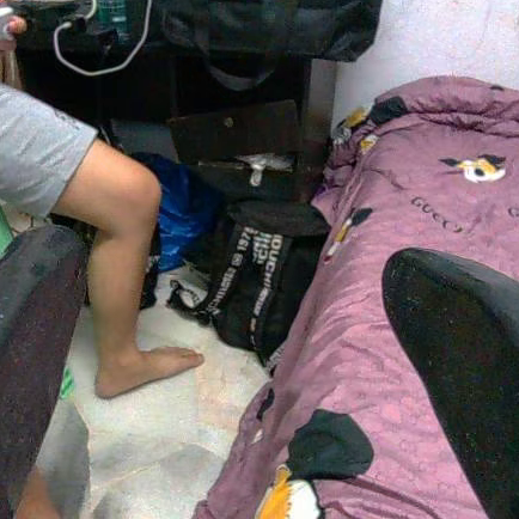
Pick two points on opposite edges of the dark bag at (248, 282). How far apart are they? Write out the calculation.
Real span ≈ 37.5 cm
Edges: (217, 333), (297, 204)
Span in the image = √((297 - 217)² + (333 - 204)²) = 152 px
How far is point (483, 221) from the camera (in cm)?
82.5
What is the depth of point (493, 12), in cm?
112.3
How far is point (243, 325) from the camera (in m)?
1.162
